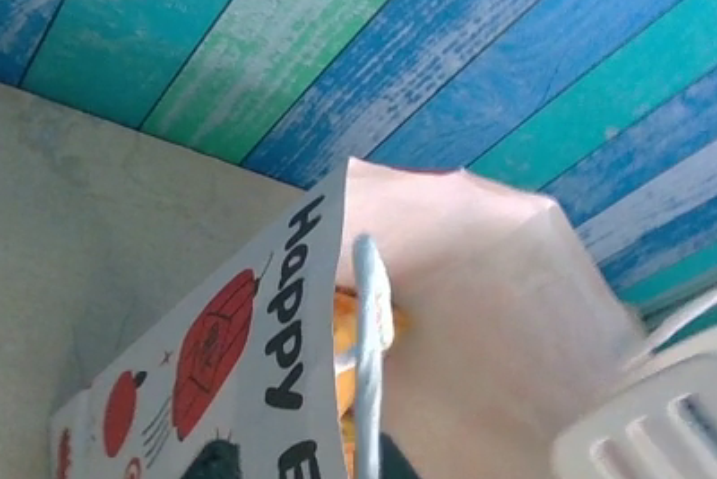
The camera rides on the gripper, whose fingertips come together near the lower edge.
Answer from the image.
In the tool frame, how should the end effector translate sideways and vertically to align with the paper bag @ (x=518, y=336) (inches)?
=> 3.4 in right / 3.5 in down
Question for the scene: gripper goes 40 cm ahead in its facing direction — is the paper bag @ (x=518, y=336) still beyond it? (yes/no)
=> no
